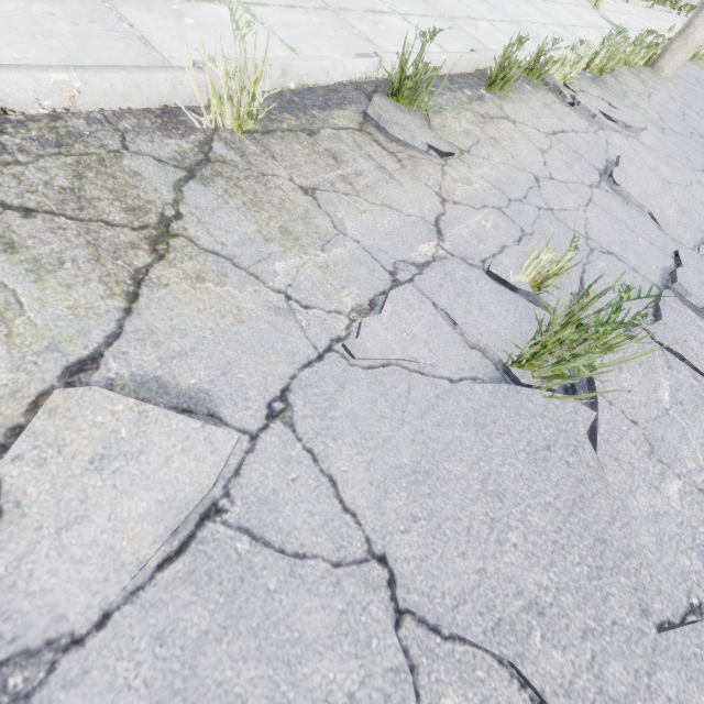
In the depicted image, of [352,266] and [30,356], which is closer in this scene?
[30,356]

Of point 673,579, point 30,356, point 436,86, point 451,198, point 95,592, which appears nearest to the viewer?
point 95,592

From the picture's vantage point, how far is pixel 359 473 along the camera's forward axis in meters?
1.16

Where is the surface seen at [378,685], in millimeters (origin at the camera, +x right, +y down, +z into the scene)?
(65, 810, 854)

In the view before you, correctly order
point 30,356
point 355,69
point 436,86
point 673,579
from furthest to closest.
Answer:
1. point 436,86
2. point 355,69
3. point 673,579
4. point 30,356

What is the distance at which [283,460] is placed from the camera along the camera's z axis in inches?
43.6

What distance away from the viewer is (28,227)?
123cm

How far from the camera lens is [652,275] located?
2551 mm

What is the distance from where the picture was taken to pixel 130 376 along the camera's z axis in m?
1.09

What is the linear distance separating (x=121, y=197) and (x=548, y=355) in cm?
185

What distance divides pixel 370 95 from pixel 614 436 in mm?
2684

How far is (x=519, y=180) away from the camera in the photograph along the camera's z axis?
2.65 metres

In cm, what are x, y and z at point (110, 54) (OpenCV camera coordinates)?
(-128, -158, 187)

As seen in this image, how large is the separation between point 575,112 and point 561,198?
7.18 feet

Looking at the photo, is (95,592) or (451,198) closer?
(95,592)

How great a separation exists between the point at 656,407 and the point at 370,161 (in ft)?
6.59

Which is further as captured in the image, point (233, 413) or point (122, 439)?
point (233, 413)

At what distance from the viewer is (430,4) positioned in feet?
14.3

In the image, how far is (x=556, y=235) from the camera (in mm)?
2395

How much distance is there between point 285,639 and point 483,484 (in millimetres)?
772

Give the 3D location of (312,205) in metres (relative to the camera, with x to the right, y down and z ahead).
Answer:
(-0.20, -0.74, 1.77)

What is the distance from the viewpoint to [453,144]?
8.55ft

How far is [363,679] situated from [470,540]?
49 cm
